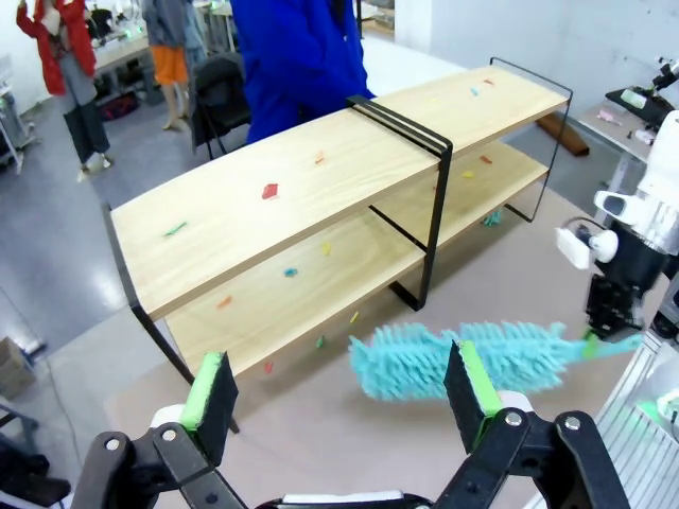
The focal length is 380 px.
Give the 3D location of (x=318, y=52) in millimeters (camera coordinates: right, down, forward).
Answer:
(-42, -426, 711)

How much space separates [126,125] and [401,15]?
2563 mm

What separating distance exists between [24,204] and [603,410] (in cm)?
357.6

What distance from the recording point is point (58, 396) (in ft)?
4.261

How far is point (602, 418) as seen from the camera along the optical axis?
2.176 feet

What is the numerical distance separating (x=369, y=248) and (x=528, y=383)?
0.323 meters

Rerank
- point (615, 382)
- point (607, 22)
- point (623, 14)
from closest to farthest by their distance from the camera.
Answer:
point (615, 382), point (623, 14), point (607, 22)

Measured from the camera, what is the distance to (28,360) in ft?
4.531

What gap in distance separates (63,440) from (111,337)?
532 millimetres

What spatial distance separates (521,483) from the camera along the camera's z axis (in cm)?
49.1

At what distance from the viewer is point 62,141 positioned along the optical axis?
116.18 inches

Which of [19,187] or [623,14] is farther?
[19,187]

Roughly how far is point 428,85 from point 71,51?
8.268 feet

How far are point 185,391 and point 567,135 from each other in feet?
10.559

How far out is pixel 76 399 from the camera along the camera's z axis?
129.7 centimetres

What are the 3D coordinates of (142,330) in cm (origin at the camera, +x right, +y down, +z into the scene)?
(-86.8, 31.0, 153.2)

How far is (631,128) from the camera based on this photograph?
1.444 meters

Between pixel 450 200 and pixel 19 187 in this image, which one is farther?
pixel 19 187

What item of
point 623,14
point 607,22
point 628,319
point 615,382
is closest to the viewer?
point 628,319

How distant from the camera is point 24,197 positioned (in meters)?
2.361

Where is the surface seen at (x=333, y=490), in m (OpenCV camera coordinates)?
(-0.009, 0.349, 0.513)

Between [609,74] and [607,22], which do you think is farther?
[609,74]

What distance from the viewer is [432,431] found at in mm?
568
